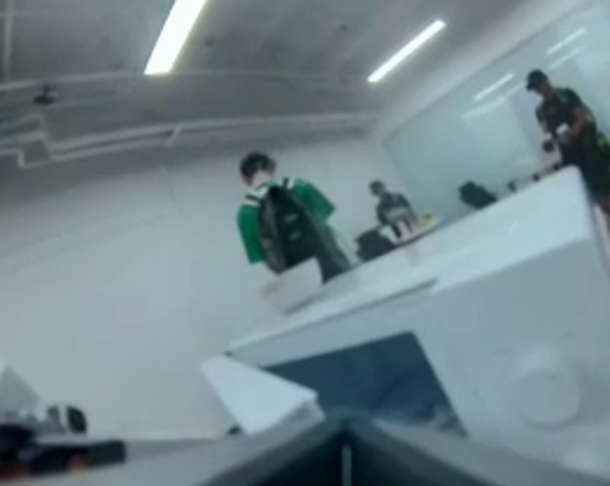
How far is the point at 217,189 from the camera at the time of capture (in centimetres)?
389.6

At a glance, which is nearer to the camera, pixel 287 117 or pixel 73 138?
pixel 73 138

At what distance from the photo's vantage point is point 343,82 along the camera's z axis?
4.79 metres

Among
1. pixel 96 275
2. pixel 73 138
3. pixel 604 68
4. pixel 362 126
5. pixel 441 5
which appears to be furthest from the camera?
pixel 362 126

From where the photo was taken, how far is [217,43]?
3.69 meters

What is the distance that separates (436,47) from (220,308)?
15.775ft

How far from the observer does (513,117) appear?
13.960 feet

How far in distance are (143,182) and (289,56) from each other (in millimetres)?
2728

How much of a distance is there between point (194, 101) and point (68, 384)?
3080mm

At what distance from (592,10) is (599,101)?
3.983 feet

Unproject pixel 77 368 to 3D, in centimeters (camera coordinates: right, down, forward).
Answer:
(-185.0, 99.8, 252.6)

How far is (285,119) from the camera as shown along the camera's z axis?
426.8cm

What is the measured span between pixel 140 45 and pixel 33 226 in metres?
1.97

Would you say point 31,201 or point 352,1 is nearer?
point 31,201

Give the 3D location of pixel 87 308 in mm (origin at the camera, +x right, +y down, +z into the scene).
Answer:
(-1855, 543, 2745)

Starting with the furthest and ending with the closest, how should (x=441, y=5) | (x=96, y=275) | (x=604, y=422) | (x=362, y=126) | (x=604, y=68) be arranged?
(x=362, y=126) > (x=441, y=5) > (x=604, y=68) > (x=96, y=275) > (x=604, y=422)

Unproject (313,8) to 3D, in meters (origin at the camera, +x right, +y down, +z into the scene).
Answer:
(0.046, -2.862, 3.813)

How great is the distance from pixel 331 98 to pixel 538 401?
18.222 ft

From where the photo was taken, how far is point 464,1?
415.8 cm

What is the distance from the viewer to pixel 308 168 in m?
4.82

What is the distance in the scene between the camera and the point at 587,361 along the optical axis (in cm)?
14.0

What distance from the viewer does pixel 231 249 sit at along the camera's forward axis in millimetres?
3718

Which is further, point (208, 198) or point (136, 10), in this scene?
point (208, 198)
